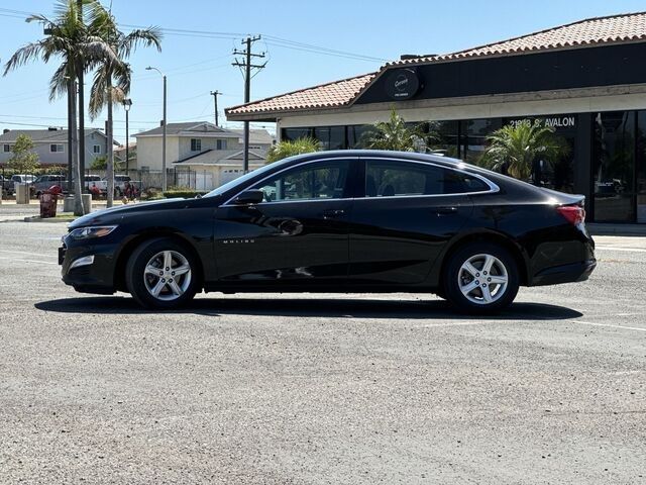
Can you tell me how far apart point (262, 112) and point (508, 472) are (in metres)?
32.5

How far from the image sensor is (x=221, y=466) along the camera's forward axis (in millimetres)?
4844

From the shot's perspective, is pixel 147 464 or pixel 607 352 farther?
pixel 607 352

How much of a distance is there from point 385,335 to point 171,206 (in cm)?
268

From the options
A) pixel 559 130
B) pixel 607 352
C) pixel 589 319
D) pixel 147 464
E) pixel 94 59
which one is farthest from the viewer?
pixel 94 59

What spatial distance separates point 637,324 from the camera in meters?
9.34

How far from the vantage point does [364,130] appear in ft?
113

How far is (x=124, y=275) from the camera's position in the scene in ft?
32.9

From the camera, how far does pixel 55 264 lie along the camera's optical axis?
15555 millimetres

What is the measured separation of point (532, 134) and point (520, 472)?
25.7 metres

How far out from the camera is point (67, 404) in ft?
19.6

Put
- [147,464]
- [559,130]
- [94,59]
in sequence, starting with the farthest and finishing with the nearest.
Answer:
[94,59]
[559,130]
[147,464]

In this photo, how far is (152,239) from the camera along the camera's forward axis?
9914 mm

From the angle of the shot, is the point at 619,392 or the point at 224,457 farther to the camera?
the point at 619,392

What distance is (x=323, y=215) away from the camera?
32.4 feet

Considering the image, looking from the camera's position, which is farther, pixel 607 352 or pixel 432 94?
pixel 432 94

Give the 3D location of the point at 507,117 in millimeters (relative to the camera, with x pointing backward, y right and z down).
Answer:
(-30812, 5515, -3732)

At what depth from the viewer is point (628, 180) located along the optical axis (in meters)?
28.7

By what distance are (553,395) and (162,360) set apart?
2.77 meters

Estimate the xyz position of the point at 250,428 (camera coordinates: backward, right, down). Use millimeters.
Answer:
(-5504, -386, 996)

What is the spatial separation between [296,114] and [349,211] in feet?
87.6

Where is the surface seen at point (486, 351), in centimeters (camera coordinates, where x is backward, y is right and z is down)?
(-785, 124, 83)

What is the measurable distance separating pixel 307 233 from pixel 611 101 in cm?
2056
